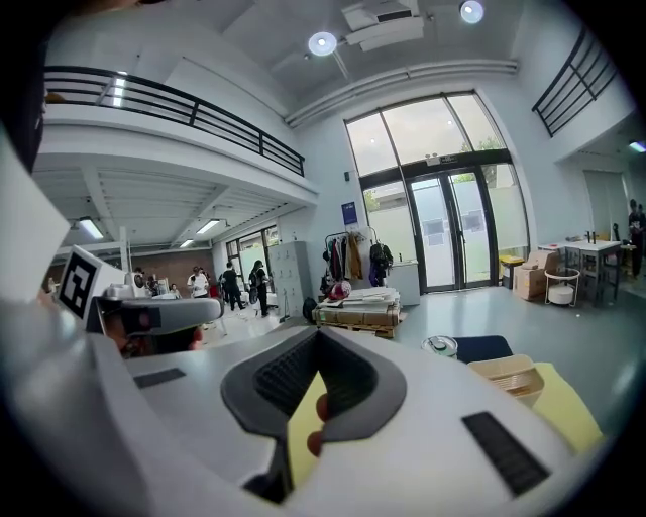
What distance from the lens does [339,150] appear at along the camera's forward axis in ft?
10.365

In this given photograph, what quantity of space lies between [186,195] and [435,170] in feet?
15.978

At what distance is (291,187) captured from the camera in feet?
9.087

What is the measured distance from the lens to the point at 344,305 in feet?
7.211

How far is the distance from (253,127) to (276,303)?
174.90 inches

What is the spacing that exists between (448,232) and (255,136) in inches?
164.15

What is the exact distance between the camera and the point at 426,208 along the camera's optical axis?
269.1cm

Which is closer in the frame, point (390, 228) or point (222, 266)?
point (390, 228)

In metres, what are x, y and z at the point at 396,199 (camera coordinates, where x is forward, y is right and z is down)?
(2.957, 1.595, -1.195)

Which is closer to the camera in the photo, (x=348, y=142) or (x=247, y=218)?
(x=348, y=142)

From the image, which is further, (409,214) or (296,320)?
(296,320)

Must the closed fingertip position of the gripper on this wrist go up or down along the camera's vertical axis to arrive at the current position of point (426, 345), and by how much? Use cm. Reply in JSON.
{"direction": "down", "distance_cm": 16.7}

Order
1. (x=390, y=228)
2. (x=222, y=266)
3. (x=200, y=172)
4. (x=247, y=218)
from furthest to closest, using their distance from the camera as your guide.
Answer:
(x=222, y=266)
(x=247, y=218)
(x=390, y=228)
(x=200, y=172)

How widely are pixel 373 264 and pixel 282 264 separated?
85.22 inches

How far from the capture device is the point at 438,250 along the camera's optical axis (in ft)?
8.681

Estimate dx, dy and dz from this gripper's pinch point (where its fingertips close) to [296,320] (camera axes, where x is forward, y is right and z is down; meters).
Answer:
(3.201, -0.564, 1.436)

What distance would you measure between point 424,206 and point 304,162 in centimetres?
307.1

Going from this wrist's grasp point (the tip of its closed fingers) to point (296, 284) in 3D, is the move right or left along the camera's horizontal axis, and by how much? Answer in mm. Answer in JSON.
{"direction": "left", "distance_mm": 581}

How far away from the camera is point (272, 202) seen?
3.641 m

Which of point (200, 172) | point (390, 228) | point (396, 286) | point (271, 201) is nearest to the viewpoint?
point (200, 172)

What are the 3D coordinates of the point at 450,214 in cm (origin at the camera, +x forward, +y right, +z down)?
(245.6, 257.9, -81.6)

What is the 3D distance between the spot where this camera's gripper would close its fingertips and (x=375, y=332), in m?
2.136

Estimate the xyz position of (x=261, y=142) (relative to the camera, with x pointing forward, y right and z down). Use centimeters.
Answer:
(238.1, -111.2, -211.5)

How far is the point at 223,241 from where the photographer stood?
5.549m

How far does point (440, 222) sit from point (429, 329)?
2.115m

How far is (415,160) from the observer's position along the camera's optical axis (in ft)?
8.635

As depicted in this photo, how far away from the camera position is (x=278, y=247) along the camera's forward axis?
3694 millimetres
